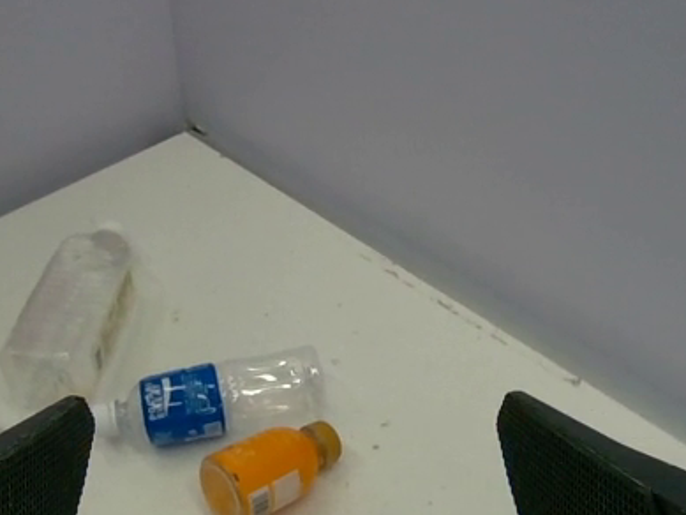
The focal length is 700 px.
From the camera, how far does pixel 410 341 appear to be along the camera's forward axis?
73.0 cm

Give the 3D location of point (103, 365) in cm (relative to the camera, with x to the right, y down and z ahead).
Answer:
(-23.6, 10.7, 66.4)

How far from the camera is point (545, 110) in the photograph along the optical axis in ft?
2.101

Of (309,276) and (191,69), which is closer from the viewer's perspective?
(309,276)

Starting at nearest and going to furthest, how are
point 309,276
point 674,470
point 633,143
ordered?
1. point 674,470
2. point 633,143
3. point 309,276

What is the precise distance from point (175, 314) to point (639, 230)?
1.531 feet

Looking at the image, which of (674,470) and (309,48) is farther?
(309,48)

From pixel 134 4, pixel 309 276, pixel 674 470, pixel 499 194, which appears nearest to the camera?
pixel 674 470

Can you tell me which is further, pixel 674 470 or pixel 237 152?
pixel 237 152

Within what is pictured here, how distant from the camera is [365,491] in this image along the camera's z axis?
1.948ft

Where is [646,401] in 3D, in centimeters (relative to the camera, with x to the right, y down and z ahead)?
(29.4, 14.0, 67.9)

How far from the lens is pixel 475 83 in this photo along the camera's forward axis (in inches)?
26.77

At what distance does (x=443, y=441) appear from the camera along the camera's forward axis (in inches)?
25.03

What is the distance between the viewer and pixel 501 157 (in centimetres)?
69.5

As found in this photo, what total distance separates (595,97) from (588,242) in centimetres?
13.7

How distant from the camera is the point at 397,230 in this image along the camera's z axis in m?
0.843

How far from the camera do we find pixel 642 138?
0.589 metres

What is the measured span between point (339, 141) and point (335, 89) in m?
0.064

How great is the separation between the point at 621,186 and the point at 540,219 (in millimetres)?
93

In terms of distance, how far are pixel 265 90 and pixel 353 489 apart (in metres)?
0.534

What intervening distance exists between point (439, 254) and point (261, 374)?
0.288 metres

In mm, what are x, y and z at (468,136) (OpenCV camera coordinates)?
(125, -120, 714)

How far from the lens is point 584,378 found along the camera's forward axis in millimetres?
702
